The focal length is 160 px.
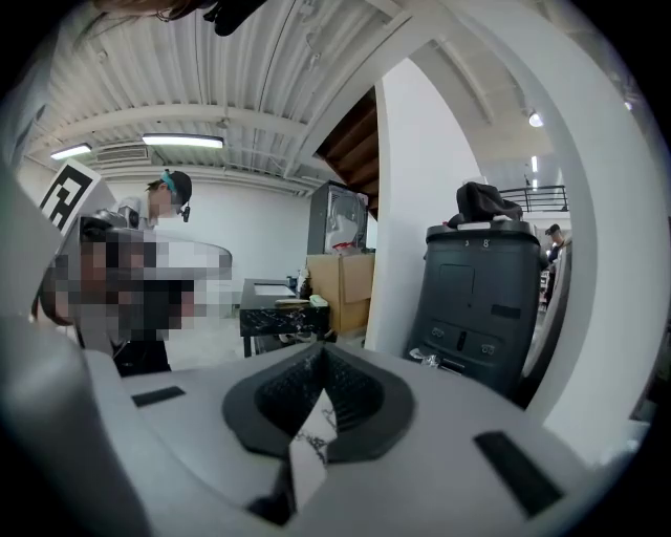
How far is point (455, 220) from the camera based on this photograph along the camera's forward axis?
1.634 ft

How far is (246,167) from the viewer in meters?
2.562

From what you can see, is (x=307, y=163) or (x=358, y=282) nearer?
(x=358, y=282)

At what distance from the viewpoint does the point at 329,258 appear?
91.7cm

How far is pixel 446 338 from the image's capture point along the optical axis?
562 mm

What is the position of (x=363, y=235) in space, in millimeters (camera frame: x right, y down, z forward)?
(406, -380, 1811)

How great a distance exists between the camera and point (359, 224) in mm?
1774

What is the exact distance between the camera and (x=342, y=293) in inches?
33.58

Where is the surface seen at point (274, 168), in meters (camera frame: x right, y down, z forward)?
(-1.069, -1.956, 2.721)

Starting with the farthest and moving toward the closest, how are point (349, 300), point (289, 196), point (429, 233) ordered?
point (289, 196), point (349, 300), point (429, 233)

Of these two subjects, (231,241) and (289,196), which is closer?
(231,241)

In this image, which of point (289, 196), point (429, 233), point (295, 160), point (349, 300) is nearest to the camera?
point (429, 233)

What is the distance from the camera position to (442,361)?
0.549 meters

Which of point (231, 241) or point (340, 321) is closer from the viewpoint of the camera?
point (340, 321)

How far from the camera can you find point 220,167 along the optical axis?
2.498 meters

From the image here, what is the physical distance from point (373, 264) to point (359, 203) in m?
1.128

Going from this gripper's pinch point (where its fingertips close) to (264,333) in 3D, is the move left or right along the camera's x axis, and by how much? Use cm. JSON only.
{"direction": "left", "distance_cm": 32.1}

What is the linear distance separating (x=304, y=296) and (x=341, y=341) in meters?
0.477

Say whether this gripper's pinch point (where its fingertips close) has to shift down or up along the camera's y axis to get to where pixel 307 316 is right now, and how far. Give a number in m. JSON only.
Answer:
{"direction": "down", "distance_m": 0.216}

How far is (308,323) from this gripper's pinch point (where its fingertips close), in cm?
80.5

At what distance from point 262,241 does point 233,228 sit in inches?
24.88

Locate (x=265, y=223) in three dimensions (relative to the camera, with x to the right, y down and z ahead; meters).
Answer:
(-1.270, -0.887, 3.014)

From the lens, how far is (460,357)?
48.8cm

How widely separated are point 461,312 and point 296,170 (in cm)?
289.4

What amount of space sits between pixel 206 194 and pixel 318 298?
3153 millimetres

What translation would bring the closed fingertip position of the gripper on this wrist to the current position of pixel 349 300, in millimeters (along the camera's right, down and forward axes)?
(121, 125, 738)

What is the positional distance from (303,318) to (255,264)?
250.2cm
